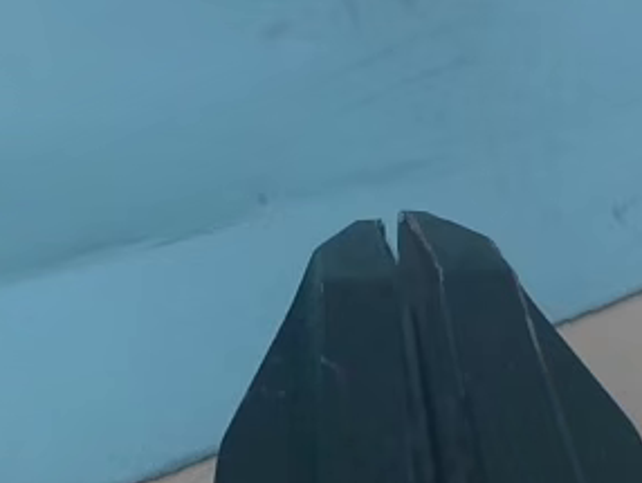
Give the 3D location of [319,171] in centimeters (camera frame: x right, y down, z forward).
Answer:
(0.0, -0.9, 11.0)

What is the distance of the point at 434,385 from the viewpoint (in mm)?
69

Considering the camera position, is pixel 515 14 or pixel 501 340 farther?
pixel 515 14

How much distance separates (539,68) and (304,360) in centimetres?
6.0

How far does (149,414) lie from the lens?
0.098 meters

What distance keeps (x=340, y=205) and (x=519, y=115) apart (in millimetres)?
26

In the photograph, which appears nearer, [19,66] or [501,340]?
[501,340]

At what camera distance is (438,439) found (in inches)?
2.61

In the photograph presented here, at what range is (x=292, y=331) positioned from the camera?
0.076m

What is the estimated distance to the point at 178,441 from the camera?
97 millimetres

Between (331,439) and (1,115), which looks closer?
(331,439)

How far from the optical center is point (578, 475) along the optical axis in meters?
0.063

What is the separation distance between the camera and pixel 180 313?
103mm

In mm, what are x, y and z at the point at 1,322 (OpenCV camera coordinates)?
(-37, 9, 102)

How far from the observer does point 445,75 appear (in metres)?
0.112

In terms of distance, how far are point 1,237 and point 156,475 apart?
0.033 m

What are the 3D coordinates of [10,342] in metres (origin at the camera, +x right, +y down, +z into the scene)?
(-0.035, 0.011, 0.101)

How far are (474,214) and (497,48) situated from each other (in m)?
0.023

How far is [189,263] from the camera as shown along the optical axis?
4.17 inches

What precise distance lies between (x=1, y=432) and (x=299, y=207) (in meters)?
0.042
